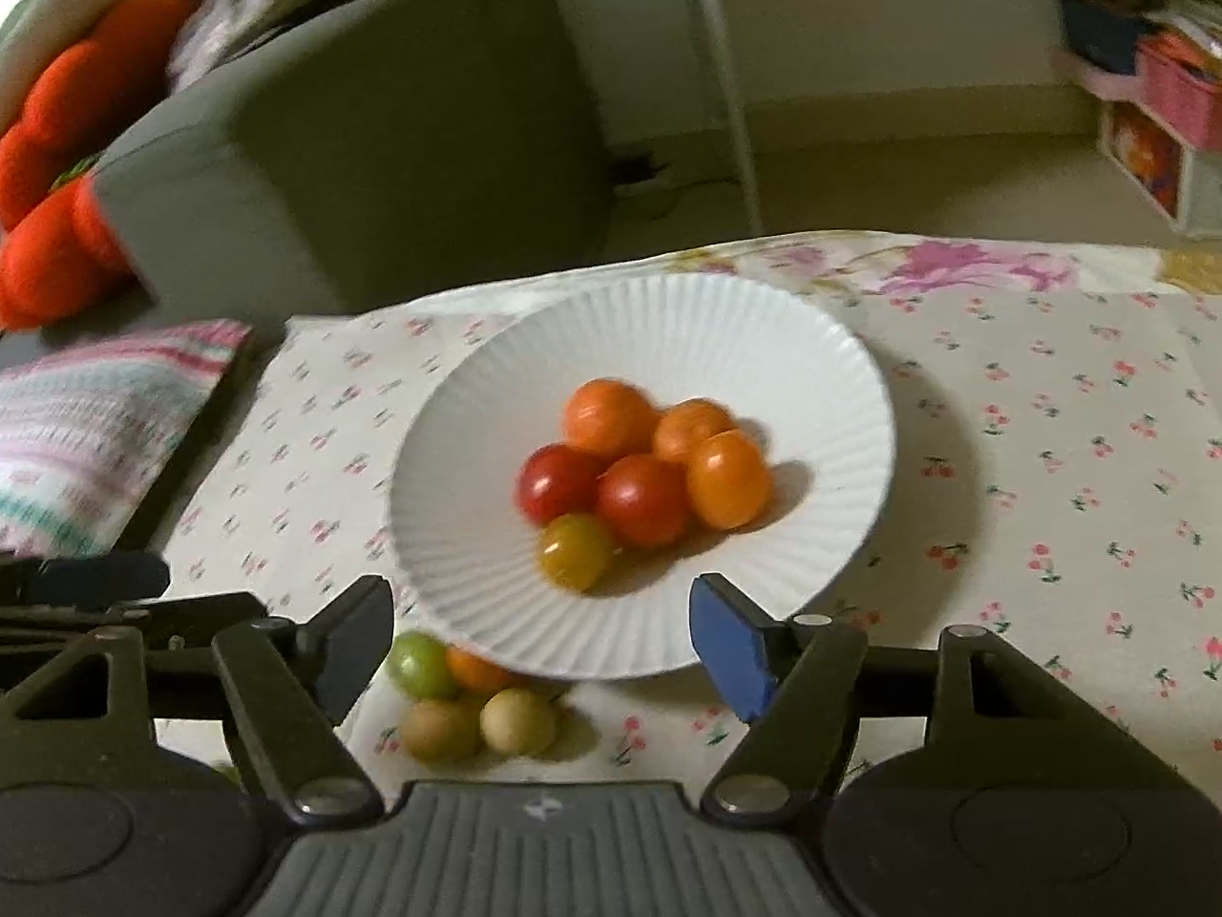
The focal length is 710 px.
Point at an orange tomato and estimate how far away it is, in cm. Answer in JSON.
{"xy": [728, 479], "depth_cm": 25.3}
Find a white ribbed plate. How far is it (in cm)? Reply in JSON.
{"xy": [745, 345], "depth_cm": 32.1}
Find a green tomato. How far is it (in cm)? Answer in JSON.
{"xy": [415, 664], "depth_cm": 26.7}
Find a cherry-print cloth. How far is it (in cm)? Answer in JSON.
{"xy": [1100, 491], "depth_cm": 23.5}
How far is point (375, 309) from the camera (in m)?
0.521
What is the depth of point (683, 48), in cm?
105.3
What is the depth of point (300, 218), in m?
0.448
